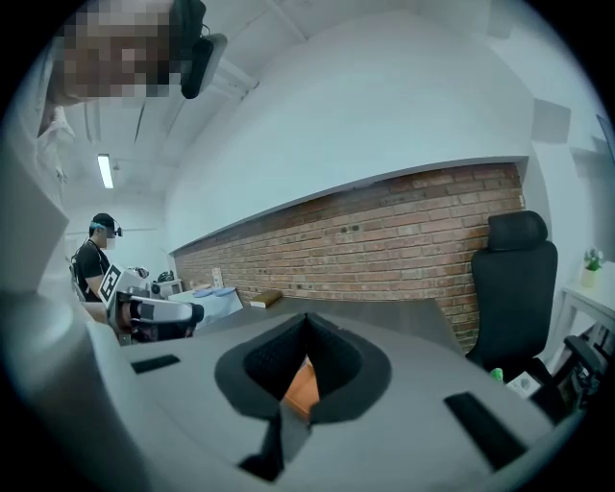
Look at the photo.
What's the depth of the spot at pixel (337, 313) in this frame, in cm? Number only. -> 71.8
What's the as-the-crow-flies distance from the spot at pixel (337, 313) to the spot at pixel (238, 200), in cm? Number only. -> 109.6
Please tell me the depth of the spot at pixel (279, 258) as seen from the camera. [cm] Number only. -> 110.3
Distance of the spot at pixel (356, 184) from the lens, in cm? Number only. -> 70.0
How much distance lies between the spot at pixel (356, 184) and the spot at pixel (279, 258), point to point, in cm? Number only. -> 75.2
I'd like the distance from the camera to the spot at pixel (278, 196). [cm] Number only. -> 88.8
How long would a straight line from the spot at pixel (225, 144) to the spot at pixel (240, 304) be, in cm? Number only. -> 167.4
Quick one: the spot at pixel (238, 200) nearer the lens than the spot at pixel (240, 304)? -> Yes
